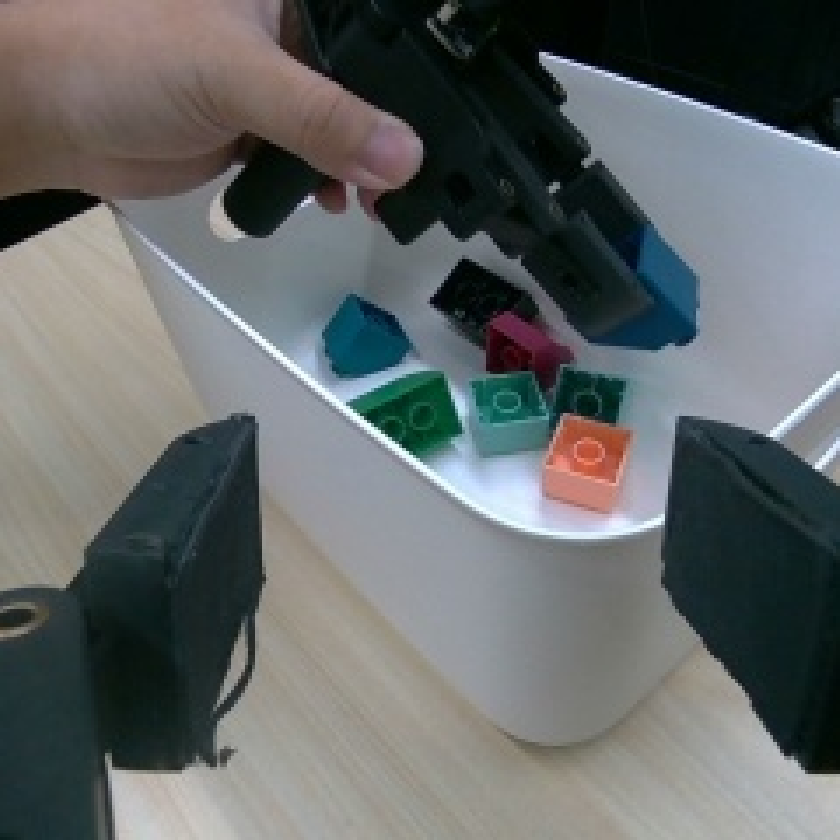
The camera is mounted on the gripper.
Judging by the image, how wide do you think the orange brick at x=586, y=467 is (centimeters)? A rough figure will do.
It's about 3cm across.
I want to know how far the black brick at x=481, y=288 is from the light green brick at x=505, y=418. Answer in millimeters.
They're about 87mm apart.
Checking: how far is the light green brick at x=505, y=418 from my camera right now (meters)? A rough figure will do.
I'd estimate 0.34m.
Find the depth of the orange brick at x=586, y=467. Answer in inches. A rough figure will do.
I'd say 13in.
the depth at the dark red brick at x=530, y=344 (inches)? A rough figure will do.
Roughly 14in.
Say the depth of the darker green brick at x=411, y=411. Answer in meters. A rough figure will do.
Looks like 0.34m.
